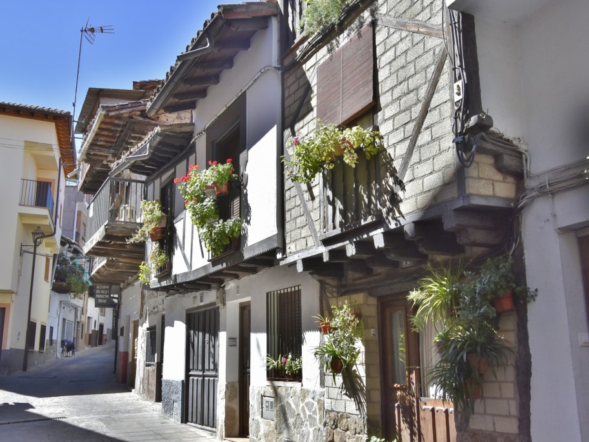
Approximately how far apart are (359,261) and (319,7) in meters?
3.36

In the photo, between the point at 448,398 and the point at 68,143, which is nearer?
the point at 448,398

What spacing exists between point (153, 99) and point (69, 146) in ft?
60.5

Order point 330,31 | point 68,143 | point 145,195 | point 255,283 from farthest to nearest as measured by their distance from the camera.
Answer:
1. point 68,143
2. point 145,195
3. point 255,283
4. point 330,31

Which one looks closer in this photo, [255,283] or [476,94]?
[476,94]

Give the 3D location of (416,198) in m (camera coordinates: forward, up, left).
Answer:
(6.10, 0.22, -1.20)

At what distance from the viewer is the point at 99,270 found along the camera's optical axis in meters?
20.8

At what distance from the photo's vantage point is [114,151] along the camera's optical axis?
57.4 ft

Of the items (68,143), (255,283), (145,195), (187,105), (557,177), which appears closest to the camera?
(557,177)

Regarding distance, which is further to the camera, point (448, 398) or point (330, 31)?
point (330, 31)

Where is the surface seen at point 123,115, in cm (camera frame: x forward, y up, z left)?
(1515, 255, 415)

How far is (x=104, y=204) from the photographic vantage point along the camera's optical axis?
51.7 ft

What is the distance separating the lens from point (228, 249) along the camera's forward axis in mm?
10262

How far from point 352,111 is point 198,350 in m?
7.37

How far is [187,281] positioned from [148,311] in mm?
5864

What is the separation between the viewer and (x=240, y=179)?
10.3 m

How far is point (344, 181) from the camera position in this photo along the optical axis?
7.38 m

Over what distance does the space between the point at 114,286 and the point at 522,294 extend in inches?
850

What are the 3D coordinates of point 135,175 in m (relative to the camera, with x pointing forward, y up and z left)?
(18.38, 1.35, 4.70)

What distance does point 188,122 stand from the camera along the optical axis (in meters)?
13.0

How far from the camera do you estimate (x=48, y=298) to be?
30524 mm

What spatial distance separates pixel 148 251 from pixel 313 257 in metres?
8.36

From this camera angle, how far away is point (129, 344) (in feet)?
69.4
